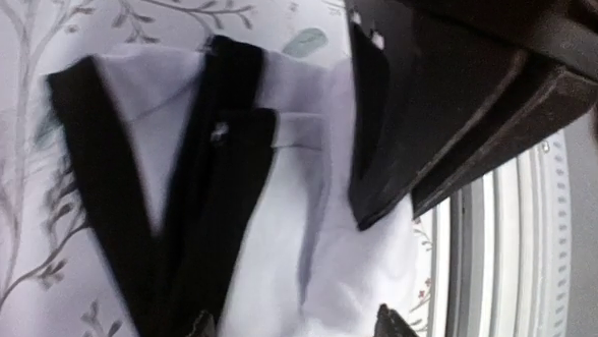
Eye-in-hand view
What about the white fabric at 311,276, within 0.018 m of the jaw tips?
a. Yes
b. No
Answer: b
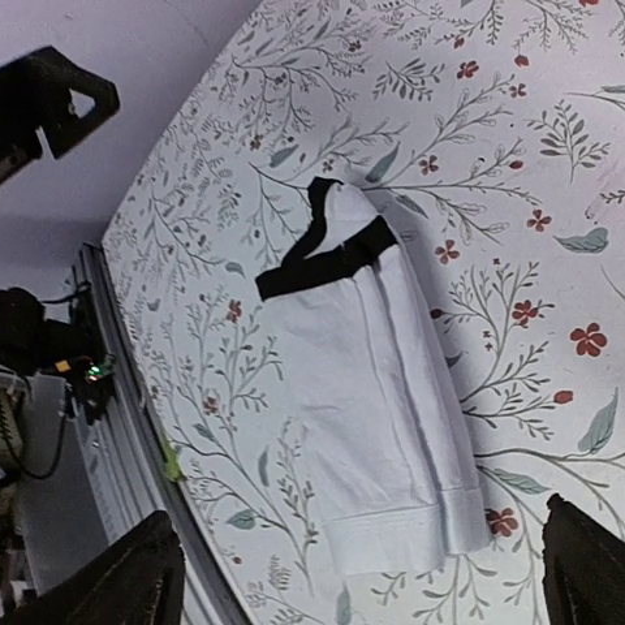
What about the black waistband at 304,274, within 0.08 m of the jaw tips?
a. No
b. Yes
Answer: a
